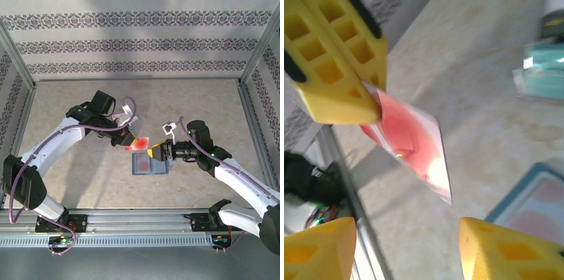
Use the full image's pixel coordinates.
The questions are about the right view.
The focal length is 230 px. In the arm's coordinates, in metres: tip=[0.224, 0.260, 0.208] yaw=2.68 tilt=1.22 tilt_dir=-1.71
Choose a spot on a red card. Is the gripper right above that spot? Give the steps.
Red card: pixel (411, 140)
Where the gripper would land: (546, 276)
Error right in the image ~ 0.011 m (measured in the arm's xy plane; from this camera angle, the point appears left of the landing spot)
Error up in the image ~ 0.036 m
Image right, in the arm's axes = (cos(yaw), sin(yaw)) = (cos(2.68), sin(2.68)) = (-0.895, 0.445)
Image up, in the arm's axes = (-sin(yaw), cos(yaw)) = (-0.445, -0.895)
Move = error right * image right + error up * image up = 0.011 * (-0.895, 0.445) + 0.036 * (-0.445, -0.895) = (-0.026, -0.027) m
Goal = tip + move = (0.224, 0.260) + (-0.026, -0.027) = (0.198, 0.233) m
Distance to move = sqrt((-0.026)**2 + (-0.027)**2) = 0.037 m
Lined up (within 0.02 m)? 0.037 >= 0.02, so no
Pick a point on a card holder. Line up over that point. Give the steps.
Card holder: pixel (552, 204)
Where the gripper would land: (546, 276)
Error right in the image ~ 0.031 m
Error up in the image ~ 0.058 m
Image right, in the arm's axes = (cos(yaw), sin(yaw)) = (cos(2.68), sin(2.68)) = (-0.895, 0.445)
Image up, in the arm's axes = (-sin(yaw), cos(yaw)) = (-0.445, -0.895)
Move = error right * image right + error up * image up = 0.031 * (-0.895, 0.445) + 0.058 * (-0.445, -0.895) = (-0.054, -0.038) m
Goal = tip + move = (0.224, 0.260) + (-0.054, -0.038) = (0.170, 0.222) m
Distance to move = sqrt((-0.054)**2 + (-0.038)**2) = 0.066 m
Lined up already (within 0.02 m)? 0.066 >= 0.02, so no
